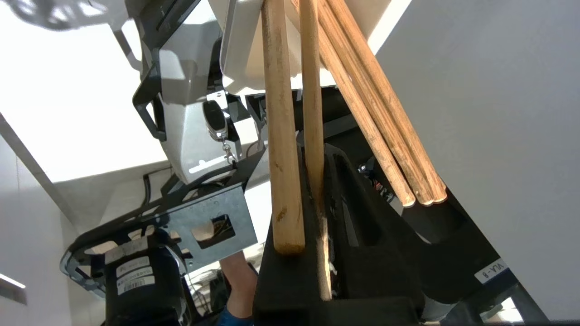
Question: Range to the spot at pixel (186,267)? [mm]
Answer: I'd say 424 millimeters.

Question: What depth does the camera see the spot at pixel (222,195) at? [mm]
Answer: I'd say 385 millimeters.

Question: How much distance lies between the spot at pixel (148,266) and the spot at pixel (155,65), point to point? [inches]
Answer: I get 13.7 inches.

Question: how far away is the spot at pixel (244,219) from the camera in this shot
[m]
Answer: Maybe 0.426 meters.

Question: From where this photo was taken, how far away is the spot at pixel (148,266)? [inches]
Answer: I'd say 13.8 inches.

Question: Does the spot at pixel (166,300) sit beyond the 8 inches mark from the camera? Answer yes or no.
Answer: yes

